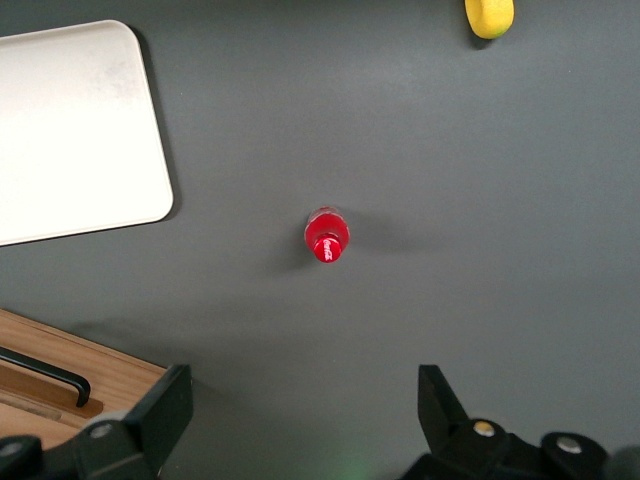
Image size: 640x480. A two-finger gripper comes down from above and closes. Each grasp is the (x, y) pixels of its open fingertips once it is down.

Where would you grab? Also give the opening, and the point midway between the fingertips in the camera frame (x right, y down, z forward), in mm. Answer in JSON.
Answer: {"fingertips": [[293, 229], [364, 246]], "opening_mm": 81, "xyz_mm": [5, -3, 424]}

